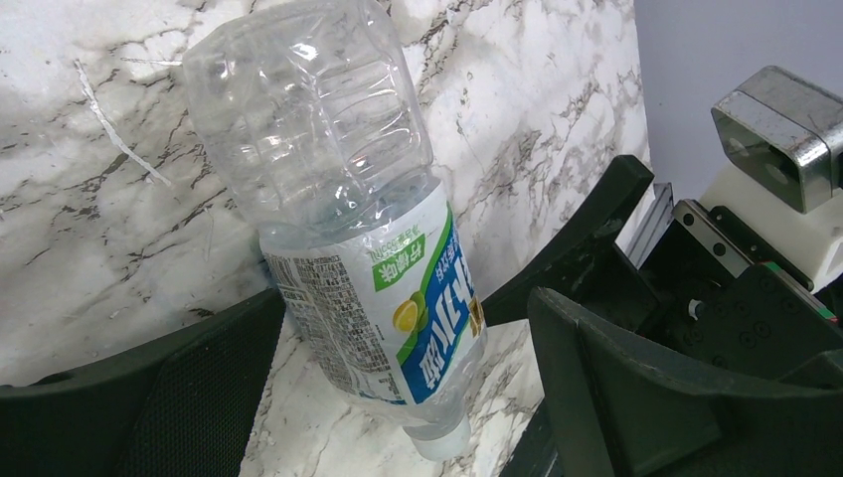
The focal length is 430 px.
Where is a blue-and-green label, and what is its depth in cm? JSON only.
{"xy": [368, 248], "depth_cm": 13.8}
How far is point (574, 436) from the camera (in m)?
0.109
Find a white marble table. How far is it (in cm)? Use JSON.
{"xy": [99, 120], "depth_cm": 13.3}
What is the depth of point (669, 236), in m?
0.218
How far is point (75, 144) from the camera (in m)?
0.129
